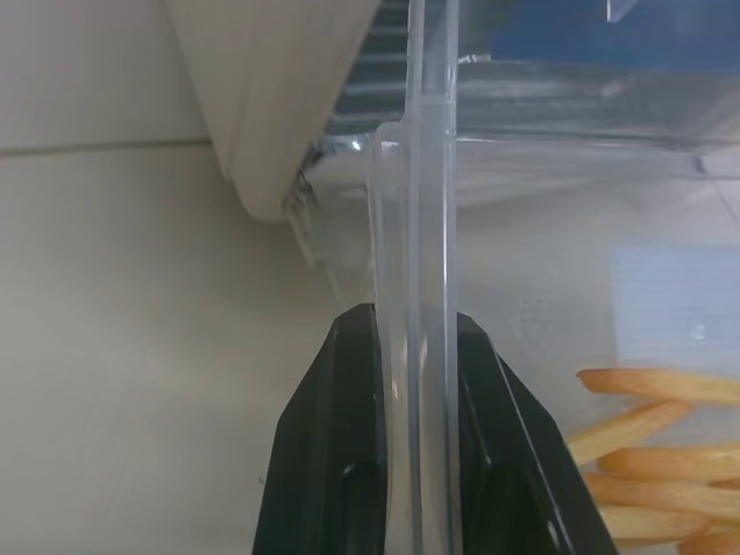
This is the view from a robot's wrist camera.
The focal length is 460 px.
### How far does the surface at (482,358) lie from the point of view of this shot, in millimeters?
Looks like 72 mm.

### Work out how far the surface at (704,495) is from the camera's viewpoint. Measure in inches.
5.2 in or so.

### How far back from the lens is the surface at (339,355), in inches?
Estimated at 2.9 in.

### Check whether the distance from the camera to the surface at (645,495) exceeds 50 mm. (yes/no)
Yes.

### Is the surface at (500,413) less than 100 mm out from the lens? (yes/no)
Yes.

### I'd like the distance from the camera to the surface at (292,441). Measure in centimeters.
Estimated at 6.3 cm.

